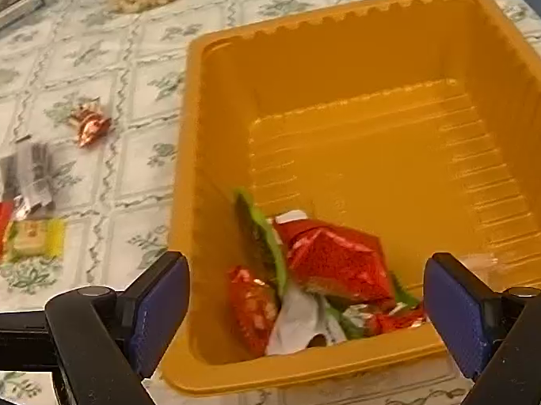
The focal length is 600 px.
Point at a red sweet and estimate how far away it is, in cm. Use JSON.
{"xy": [337, 262], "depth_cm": 27.2}
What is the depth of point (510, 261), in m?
0.297
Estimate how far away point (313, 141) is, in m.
0.403
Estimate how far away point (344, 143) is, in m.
0.396
